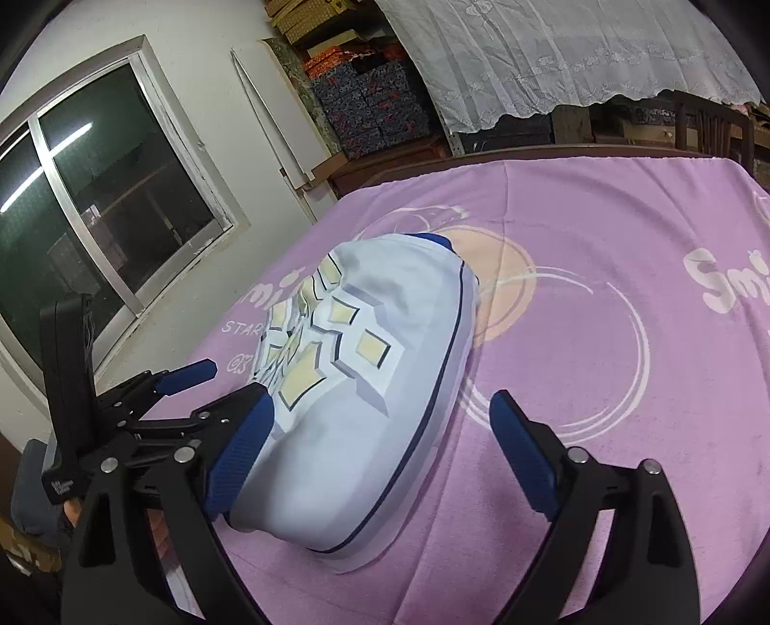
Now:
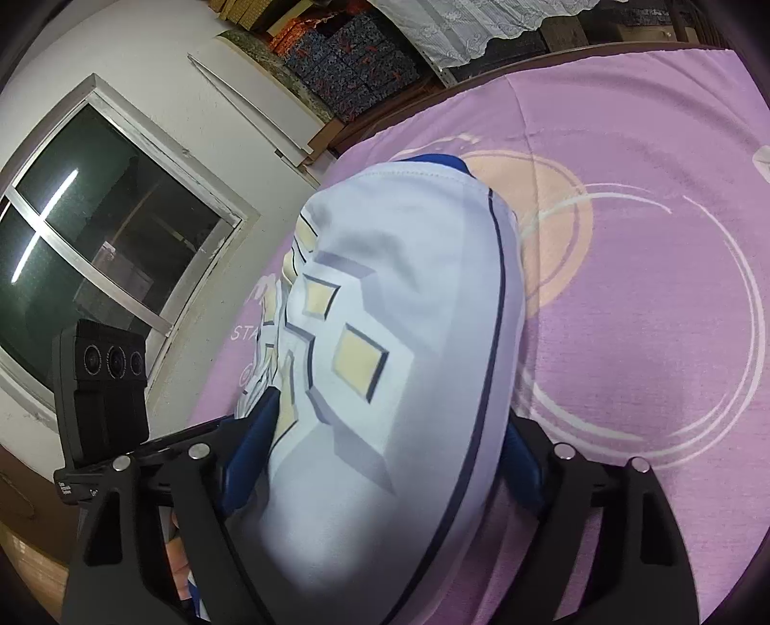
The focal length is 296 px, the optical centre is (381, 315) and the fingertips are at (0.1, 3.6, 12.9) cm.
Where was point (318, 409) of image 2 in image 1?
[344, 370]
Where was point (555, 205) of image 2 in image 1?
[510, 277]
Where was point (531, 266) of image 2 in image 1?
[483, 315]
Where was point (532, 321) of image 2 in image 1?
[477, 350]
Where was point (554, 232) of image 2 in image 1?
[504, 296]
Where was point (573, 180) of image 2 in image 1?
[529, 261]
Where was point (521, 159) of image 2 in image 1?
[495, 239]
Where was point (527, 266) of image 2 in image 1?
[480, 315]
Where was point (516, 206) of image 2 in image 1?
[481, 274]
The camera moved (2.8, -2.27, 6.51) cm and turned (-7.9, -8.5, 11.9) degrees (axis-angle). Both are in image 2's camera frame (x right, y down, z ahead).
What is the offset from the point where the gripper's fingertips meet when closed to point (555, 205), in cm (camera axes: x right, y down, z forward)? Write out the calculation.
Match in image 1: (510, 277)
Lens distortion: too large to triangulate
Depth ~ 14.7 cm
Right of the camera ~ 10.5 cm
Down from the camera ~ -6.7 cm
From the fingertips = (right, down, depth) - fingertips = (10.5, -6.7, 14.7) - (0.1, 3.6, 12.9) = (10.4, -10.3, 1.8) cm
Is that point where the fingertips would close? no
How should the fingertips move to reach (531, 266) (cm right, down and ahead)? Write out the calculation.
Match in image 1: (483, 315)
Lens distortion: too large to triangulate
Depth ~ 13.9 cm
Right of the camera ~ 7.8 cm
Down from the camera ~ -2.6 cm
From the fingertips = (right, down, depth) - fingertips = (7.8, -2.6, 13.9) - (0.1, 3.6, 12.9) = (7.7, -6.2, 1.0) cm
Is that point where the fingertips would close? no
